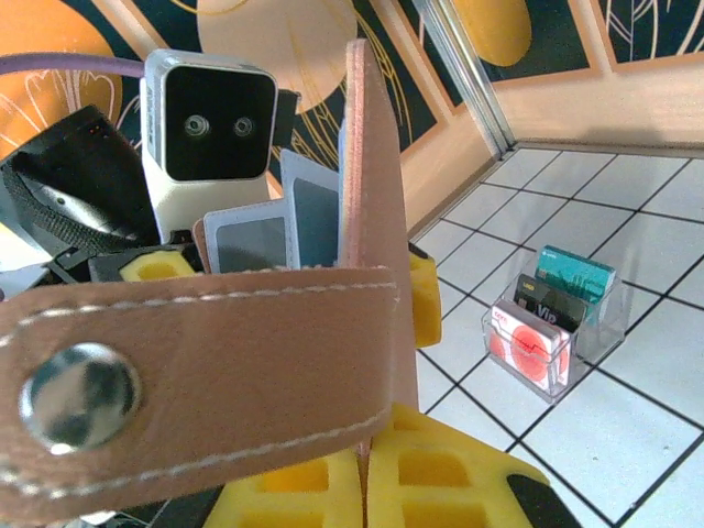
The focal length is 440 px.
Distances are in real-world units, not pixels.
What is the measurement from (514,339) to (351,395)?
1.352 ft

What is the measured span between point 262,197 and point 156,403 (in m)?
0.14

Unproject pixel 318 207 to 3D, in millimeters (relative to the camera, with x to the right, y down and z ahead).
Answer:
(-7, -13, 91)

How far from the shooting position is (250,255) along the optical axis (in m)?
0.11

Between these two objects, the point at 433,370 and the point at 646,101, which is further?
the point at 646,101

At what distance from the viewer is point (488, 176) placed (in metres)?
0.78

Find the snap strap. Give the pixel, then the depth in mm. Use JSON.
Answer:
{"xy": [198, 374], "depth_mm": 52}

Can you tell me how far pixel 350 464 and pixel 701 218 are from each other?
543 mm

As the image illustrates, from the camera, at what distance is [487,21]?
0.69 m

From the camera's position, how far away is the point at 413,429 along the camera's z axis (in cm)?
7.7

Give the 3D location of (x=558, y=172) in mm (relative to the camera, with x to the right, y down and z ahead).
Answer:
(319, -149, 667)

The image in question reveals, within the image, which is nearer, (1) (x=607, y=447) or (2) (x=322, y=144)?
(1) (x=607, y=447)

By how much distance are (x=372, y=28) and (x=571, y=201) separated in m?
0.43

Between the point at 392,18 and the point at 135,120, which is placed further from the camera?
the point at 392,18

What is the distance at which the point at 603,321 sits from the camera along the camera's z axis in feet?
1.28

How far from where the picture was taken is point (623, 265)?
47.1 cm

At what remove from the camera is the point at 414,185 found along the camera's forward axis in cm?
83.9

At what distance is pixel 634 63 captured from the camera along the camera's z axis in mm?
545

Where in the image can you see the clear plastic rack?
[600,326]
